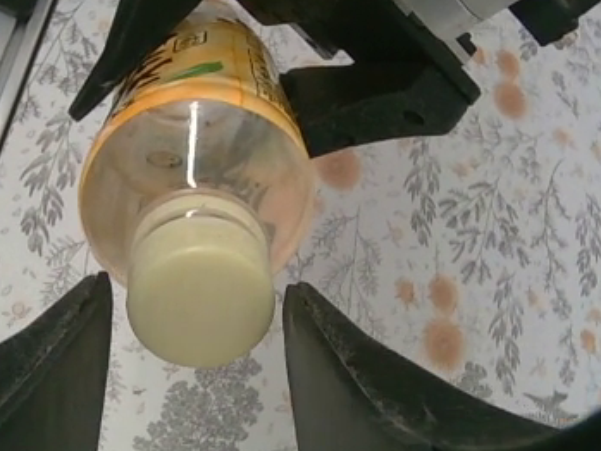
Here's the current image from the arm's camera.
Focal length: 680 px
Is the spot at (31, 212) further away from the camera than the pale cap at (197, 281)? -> Yes.
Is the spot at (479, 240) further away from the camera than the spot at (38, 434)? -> Yes.
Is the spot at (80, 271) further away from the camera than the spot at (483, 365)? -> No.
